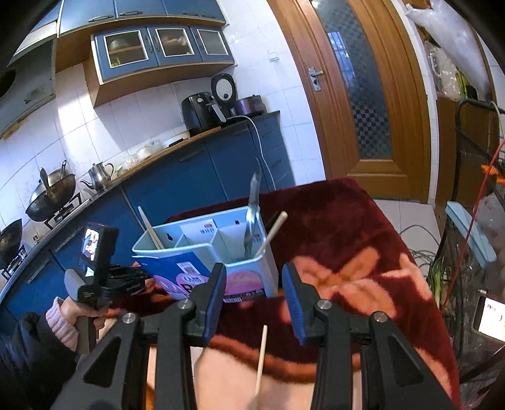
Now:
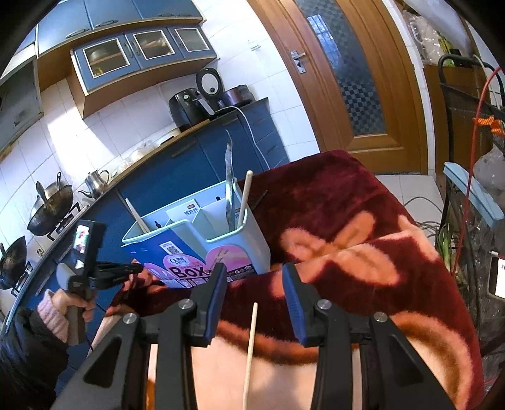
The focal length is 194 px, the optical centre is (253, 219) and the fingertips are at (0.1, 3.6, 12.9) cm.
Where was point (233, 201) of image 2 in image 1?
[253, 228]
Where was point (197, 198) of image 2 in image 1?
[215, 219]
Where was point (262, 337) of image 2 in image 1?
[271, 357]
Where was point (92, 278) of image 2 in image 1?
[104, 288]
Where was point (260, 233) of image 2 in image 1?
[272, 259]
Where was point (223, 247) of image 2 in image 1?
[241, 272]
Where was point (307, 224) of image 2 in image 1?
[316, 253]
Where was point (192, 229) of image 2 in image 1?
[213, 253]
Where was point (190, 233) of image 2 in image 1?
[210, 257]
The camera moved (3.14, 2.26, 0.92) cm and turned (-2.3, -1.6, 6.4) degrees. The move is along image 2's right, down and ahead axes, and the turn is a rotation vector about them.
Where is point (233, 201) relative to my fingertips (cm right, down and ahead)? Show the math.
Match in image 1: (253, 228)
Lens distortion: small
With the camera's turn undone = (253, 228) rotated by (2.3, 1.6, -6.4) degrees = (259, 220)
Parallax in x = 259 - 233 = 26 px
Pixels from centre = 259 - 253 = 6 px
Depth = (focal length × move right - pixels from centre × move ahead) / parallax = (194 × 3.14 - 6 × 0.92) / 26 = (609.16 - 5.52) / 26 = 603.64 / 26 = 23.2 cm
Right of the camera = (x - centre x) × depth / focal length = (233 - 253) × 23.2 / 194 = -2.4 cm
Down from the camera = (y - centre y) × depth / focal length = (201 - 219) × 23.2 / 194 = -2.2 cm
Offset = (right, down, depth) - fingertips = (-2.4, -2.2, 23.2) - (0.1, 3.6, 12.9) = (-2.5, -5.8, 10.3) cm
Between the fingers? no
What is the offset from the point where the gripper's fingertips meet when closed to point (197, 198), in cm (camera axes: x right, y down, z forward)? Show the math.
Match in image 1: (215, 219)
Lens distortion: too large to triangulate
Estimated depth ≈ 25.2 cm
Right of the camera ≈ -7.5 cm
Down from the camera ≈ -2.8 cm
Offset = (right, down, depth) - fingertips = (-7.5, -2.8, 25.2) - (0.1, 3.6, 12.9) = (-7.6, -6.4, 12.3) cm
Between the fingers? no
